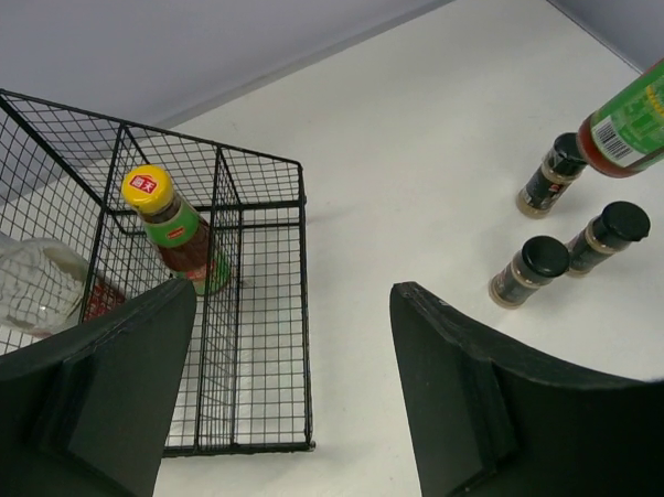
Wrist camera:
- from the fingertips, is the short dark black-capped jar at pixel column 561, row 166 under 20 cm away
True or false?
= false
- What's the approach distance from the fingertips to the black cap at pixel column 545, row 255? (Unit: cm) Just the number.
= 14.8
- The black cap at pixel column 545, row 255 sits on which side of the fingers, left or right?
= right
